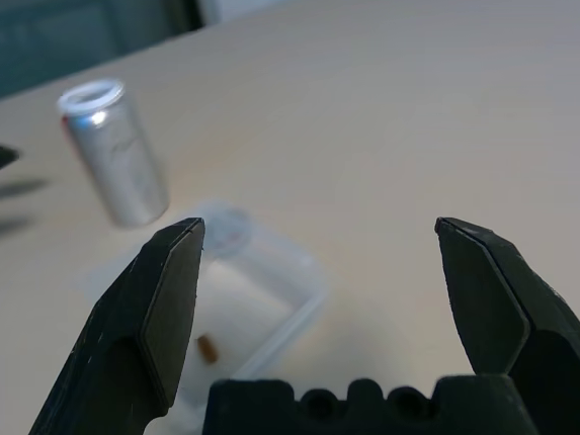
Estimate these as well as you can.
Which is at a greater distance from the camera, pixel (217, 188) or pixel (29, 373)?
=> That would be pixel (217, 188).
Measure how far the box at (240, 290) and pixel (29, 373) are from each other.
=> About 135 millimeters apart.
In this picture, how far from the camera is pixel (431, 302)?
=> It's about 246 millimeters away.
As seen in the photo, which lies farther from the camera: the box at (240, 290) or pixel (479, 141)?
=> Pixel (479, 141).
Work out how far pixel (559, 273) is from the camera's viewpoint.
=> Estimated at 251 millimeters.
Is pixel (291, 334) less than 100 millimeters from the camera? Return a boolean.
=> False
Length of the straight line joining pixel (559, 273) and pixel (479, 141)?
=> They're about 180 millimeters apart.
